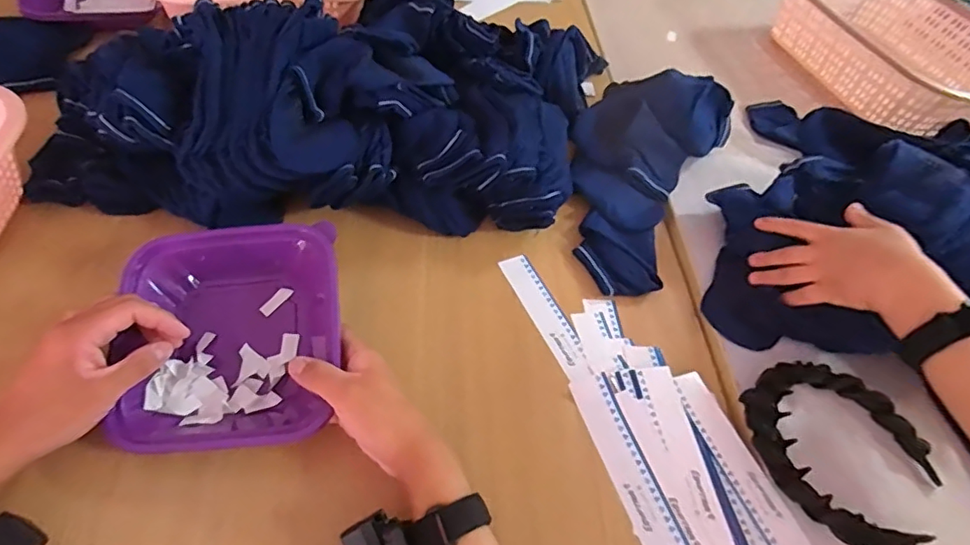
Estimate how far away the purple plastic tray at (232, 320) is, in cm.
47.2
